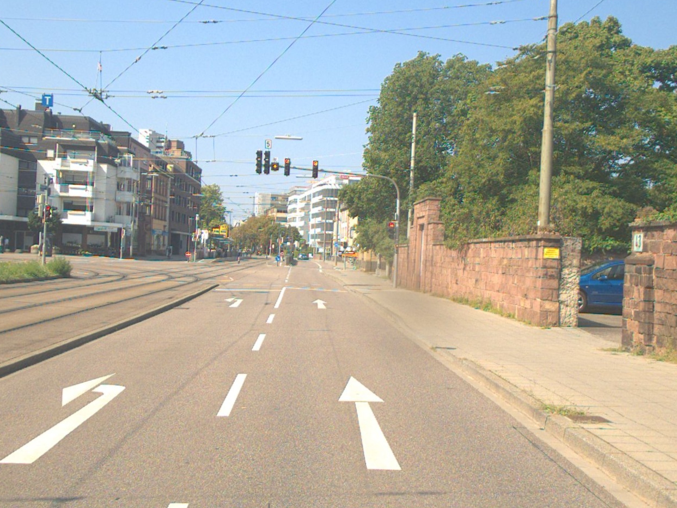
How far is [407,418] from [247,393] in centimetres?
228

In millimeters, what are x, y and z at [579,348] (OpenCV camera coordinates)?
(4192, 1557, 15456)

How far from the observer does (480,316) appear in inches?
875

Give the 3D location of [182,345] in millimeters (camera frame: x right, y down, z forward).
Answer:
(-2736, 1521, 15313)

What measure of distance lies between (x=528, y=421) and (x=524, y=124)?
3340cm

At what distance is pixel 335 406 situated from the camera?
923 cm

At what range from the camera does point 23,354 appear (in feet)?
41.6

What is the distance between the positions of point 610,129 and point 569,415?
39.8 metres

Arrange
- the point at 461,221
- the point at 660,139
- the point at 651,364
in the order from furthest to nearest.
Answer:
the point at 660,139
the point at 461,221
the point at 651,364

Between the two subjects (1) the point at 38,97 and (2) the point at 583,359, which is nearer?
(2) the point at 583,359

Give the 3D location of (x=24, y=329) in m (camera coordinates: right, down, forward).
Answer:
(-5.93, 1.35, 16.39)

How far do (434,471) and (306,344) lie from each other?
369 inches

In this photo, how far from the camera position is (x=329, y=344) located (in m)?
15.9

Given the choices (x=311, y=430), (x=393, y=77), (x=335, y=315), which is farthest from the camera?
(x=393, y=77)

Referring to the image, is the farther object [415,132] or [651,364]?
[415,132]

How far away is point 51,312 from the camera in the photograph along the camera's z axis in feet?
67.4

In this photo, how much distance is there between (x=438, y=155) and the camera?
52.6 meters

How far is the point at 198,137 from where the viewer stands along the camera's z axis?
34063 mm

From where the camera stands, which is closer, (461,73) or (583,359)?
(583,359)

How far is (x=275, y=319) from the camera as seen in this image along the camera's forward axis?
21748 millimetres

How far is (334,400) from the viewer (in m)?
9.43

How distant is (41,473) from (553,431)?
449 cm

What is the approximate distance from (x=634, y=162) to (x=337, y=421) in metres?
42.3
